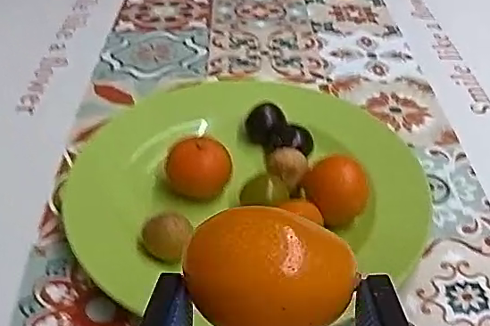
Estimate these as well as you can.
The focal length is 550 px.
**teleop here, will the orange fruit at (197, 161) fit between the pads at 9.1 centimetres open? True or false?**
true

